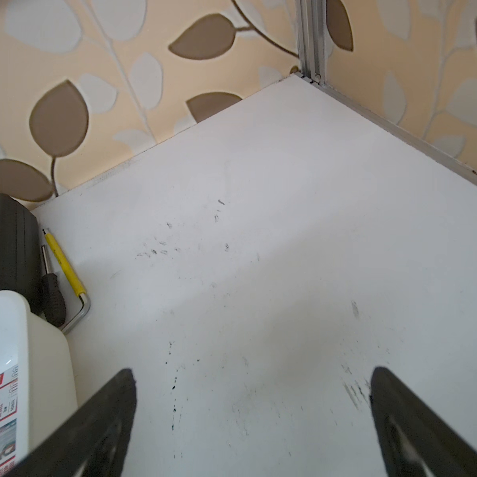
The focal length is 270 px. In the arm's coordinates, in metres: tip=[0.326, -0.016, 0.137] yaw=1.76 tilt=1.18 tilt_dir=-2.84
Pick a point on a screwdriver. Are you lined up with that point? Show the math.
Screwdriver: pixel (54, 305)
Going straight down, the gripper lands at: (298, 430)
Error right in the image ≈ -0.255 m
Error up in the image ≈ 0.108 m
Image right, in the arm's axes = (cos(yaw), sin(yaw)) = (cos(1.76), sin(1.76)) = (-0.188, 0.982)
Image up, in the arm's axes = (-sin(yaw), cos(yaw)) = (-0.982, -0.188)
Move = error right · image right + error up · image up = -0.255 · (-0.188, 0.982) + 0.108 · (-0.982, -0.188) = (-0.058, -0.271) m
Goal = tip + move = (0.326, -0.016) + (-0.058, -0.271) = (0.268, -0.287) m
Length of the move = √((-0.058)² + (-0.271)²) = 0.277 m
Lined up (within 0.02 m)? 0.277 ≥ 0.02, so no
